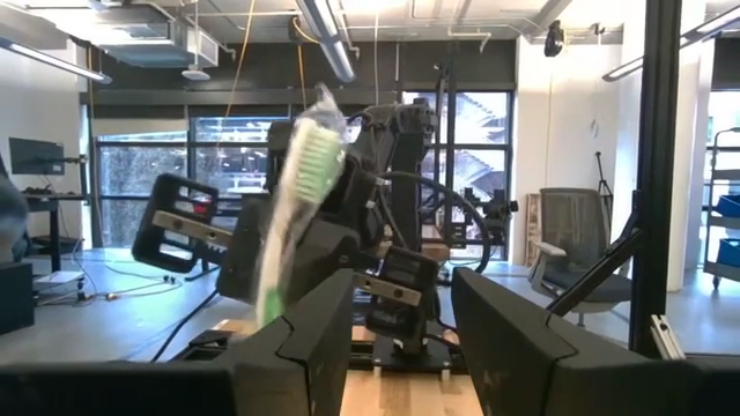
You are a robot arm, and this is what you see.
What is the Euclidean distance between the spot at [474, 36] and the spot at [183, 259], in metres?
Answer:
The spot at [183, 259] lies at a distance from the spot at [474, 36] of about 4.68 meters.
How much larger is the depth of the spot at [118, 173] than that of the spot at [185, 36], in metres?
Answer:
Behind the spot at [185, 36], at a greater camera distance, sits the spot at [118, 173], by 0.66 meters.
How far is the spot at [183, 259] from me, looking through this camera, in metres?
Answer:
The spot at [183, 259] is at a depth of 0.23 meters.
